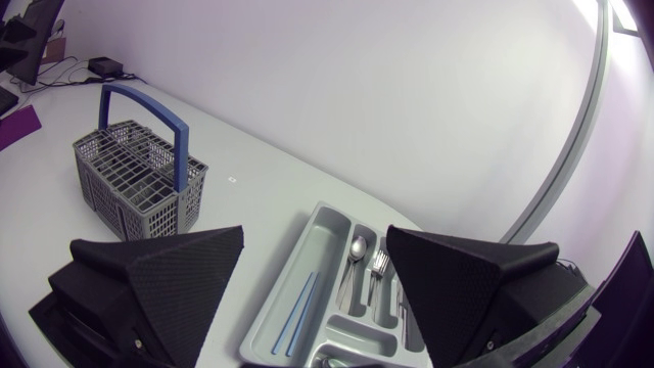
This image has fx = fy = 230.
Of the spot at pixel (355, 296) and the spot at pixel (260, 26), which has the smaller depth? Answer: the spot at pixel (355, 296)
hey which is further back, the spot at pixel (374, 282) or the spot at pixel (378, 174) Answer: the spot at pixel (378, 174)
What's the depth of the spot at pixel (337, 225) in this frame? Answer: 0.503 m
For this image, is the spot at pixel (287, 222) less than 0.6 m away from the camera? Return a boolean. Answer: true
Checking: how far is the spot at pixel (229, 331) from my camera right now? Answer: 0.245 m
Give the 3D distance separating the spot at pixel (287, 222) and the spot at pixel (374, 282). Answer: 0.225 m
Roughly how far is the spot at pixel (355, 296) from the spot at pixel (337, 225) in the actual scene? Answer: 0.170 m
